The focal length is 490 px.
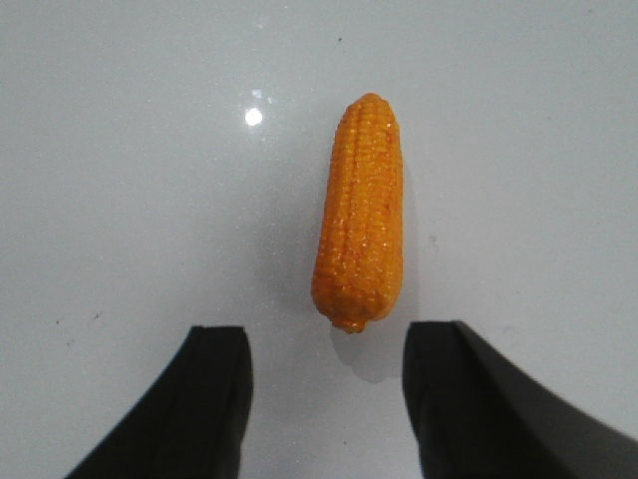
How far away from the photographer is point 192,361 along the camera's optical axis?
97mm

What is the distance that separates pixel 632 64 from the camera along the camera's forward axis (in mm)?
312

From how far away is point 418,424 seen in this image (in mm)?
100

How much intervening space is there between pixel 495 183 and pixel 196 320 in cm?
19.4

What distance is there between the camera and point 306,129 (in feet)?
1.033

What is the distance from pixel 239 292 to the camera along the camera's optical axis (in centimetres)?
28.6

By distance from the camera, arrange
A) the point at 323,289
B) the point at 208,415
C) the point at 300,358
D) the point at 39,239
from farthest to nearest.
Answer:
the point at 39,239
the point at 300,358
the point at 323,289
the point at 208,415

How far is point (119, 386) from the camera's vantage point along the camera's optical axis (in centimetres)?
27.4

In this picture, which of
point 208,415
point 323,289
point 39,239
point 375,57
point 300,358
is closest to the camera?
point 208,415

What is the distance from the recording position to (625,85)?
1.010 ft

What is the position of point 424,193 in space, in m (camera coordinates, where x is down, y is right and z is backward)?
(-0.021, 0.065, -0.296)

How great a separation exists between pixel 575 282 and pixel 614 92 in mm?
126

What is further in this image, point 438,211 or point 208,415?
point 438,211

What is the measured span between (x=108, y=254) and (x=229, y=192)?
0.082m

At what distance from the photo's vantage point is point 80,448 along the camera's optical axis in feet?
0.874

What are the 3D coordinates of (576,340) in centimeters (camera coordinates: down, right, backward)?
(6.0, 13.9, -26.5)

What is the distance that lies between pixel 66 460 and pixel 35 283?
10.2 cm

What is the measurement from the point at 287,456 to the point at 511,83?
0.259 m

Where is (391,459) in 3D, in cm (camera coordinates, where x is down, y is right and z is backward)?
(11.9, 3.9, -25.4)

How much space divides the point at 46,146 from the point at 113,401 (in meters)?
0.170

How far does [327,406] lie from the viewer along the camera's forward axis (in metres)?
0.264

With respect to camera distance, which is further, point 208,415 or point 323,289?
point 323,289

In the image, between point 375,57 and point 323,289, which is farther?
point 375,57
